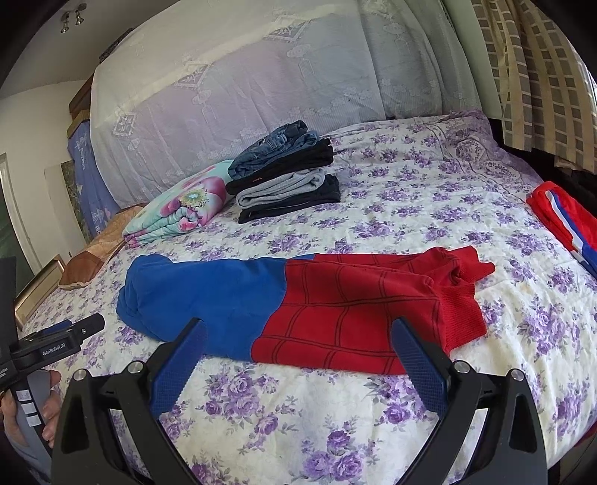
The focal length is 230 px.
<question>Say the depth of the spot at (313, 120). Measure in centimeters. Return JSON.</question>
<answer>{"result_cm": 77}</answer>
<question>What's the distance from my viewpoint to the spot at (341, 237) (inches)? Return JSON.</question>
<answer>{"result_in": 15}</answer>
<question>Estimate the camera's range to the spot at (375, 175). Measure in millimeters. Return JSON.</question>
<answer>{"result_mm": 653}</answer>
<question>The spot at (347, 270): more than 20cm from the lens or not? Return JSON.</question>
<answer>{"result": true}</answer>
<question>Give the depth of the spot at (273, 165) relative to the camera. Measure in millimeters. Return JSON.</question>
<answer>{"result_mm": 537}</answer>
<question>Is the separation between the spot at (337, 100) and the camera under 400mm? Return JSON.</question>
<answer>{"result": false}</answer>
